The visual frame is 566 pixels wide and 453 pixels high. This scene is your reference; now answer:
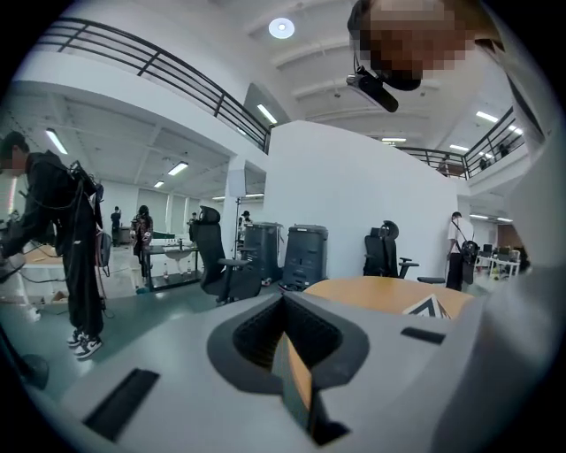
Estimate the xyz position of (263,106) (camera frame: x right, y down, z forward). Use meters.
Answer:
(-0.838, -4.877, 4.226)

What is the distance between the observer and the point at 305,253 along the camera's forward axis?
2013 mm

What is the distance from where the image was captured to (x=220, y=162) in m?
3.21

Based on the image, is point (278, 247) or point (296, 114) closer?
point (278, 247)

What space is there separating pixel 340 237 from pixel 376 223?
0.77 metres

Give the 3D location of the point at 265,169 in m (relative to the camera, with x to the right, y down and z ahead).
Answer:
(-0.486, -1.557, 3.369)

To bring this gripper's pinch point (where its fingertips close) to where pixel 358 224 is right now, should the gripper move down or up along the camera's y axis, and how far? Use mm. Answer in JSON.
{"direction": "up", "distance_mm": 117}

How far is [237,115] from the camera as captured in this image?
257.5cm

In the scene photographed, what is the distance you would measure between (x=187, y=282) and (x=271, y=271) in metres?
1.53

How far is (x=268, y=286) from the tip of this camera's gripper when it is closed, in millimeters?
2389

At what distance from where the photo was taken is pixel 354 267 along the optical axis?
240.8 cm

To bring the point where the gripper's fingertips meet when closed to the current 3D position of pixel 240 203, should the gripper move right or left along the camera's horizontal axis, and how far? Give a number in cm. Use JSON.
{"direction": "left", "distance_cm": 72.2}

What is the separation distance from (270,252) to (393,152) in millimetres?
3262

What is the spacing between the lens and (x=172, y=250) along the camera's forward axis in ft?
5.63

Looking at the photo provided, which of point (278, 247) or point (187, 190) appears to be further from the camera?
point (187, 190)

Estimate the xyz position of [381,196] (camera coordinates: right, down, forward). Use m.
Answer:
(1.910, -0.601, 2.228)

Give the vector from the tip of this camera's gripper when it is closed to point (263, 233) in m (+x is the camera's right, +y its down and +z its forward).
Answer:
(-0.360, 0.046, 2.212)

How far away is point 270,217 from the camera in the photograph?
3276 millimetres

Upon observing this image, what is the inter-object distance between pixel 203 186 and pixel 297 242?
16.404 ft

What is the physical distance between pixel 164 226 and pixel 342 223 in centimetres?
706.5

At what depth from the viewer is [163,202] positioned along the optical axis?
4.67m

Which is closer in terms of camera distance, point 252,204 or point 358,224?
point 358,224

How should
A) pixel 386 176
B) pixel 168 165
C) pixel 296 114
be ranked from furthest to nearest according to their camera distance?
pixel 296 114, pixel 168 165, pixel 386 176

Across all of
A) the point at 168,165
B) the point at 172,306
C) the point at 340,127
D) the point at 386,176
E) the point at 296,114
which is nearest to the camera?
the point at 172,306

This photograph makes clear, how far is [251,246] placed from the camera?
7.852 ft

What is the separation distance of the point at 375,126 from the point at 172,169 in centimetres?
944.0

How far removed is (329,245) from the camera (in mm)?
2645
